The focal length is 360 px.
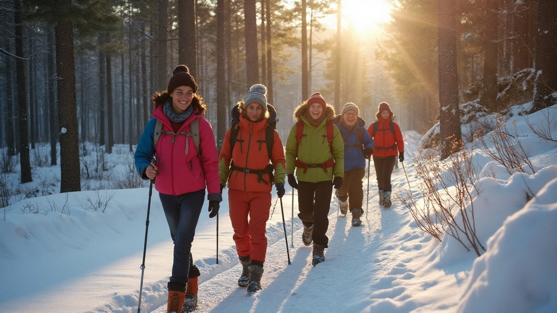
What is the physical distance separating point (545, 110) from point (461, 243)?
23.6ft

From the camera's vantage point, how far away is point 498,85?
14383 mm

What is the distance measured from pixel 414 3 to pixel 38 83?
37451mm

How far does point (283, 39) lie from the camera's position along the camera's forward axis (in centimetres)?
2422

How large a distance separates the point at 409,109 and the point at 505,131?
5976 cm

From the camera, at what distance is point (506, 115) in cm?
1092

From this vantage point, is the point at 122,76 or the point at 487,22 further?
the point at 122,76

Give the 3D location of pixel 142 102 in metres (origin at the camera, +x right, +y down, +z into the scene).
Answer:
(-19.33, -7.62, 51.34)

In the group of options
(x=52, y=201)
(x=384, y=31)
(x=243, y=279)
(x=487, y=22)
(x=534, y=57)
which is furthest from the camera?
(x=384, y=31)

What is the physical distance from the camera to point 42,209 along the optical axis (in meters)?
6.71

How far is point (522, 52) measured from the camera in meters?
16.7

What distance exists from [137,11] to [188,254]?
1065 inches

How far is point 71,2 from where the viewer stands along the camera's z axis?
9797mm

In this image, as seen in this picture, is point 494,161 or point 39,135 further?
point 39,135

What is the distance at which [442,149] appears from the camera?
10.5 metres

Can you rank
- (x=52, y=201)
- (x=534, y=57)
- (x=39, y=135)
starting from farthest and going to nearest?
(x=39, y=135) > (x=534, y=57) > (x=52, y=201)

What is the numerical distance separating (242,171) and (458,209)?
2.58 m

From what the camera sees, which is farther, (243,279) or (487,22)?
(487,22)

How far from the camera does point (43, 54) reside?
30.7m

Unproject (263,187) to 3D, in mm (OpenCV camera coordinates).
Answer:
(-181, 386, 4492)

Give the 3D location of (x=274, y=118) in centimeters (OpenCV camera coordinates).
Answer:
(-5, -50, 475)

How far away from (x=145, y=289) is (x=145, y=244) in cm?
70

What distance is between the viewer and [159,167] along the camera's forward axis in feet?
12.2
